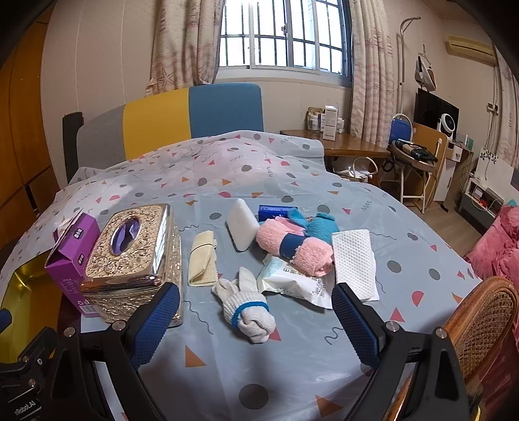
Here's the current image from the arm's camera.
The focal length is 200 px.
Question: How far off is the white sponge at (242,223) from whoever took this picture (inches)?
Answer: 14.4 in.

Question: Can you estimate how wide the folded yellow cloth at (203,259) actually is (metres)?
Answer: 0.045 m.

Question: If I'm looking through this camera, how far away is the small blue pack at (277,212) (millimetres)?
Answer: 369 mm.

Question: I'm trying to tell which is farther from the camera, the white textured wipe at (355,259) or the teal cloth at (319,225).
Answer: The teal cloth.

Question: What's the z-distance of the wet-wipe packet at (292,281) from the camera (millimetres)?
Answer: 255 mm.

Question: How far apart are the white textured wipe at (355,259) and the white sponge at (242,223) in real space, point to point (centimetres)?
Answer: 20.6 cm.

